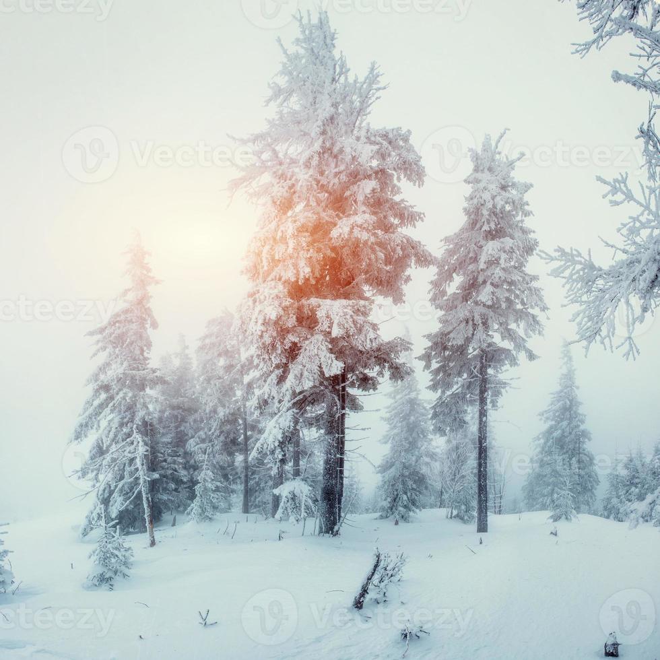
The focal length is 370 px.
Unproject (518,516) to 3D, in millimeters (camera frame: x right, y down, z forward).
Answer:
(11181, 11061, 21688)

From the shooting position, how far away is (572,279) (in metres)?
5.43

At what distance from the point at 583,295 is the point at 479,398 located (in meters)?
10.0

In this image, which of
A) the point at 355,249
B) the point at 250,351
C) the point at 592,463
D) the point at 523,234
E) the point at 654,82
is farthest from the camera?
the point at 592,463

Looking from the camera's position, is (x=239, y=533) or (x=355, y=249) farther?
(x=239, y=533)

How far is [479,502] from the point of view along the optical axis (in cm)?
1391

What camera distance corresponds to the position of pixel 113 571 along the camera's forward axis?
7.98 meters

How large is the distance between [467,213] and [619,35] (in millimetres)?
10413

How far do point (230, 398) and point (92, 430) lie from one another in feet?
24.0

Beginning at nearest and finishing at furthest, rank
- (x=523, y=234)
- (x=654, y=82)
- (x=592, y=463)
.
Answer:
(x=654, y=82) → (x=523, y=234) → (x=592, y=463)

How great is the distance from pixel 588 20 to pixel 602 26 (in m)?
0.40

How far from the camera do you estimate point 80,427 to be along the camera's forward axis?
17281 mm

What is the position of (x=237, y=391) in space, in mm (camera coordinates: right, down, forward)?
(-5959, 3965, 23578)

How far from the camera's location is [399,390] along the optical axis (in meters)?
28.2

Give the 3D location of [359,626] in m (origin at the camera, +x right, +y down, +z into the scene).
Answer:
(0.45, 4.58, 5.66)

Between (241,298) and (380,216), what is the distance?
4.94 metres

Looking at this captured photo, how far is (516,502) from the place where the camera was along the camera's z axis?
52.5 meters

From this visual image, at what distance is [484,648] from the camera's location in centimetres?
539

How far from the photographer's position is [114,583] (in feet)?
25.7

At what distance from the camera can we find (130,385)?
17.2 meters

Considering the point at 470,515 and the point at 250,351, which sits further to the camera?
the point at 470,515

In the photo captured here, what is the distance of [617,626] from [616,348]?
4.68 metres

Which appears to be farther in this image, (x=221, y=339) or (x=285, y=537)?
(x=221, y=339)
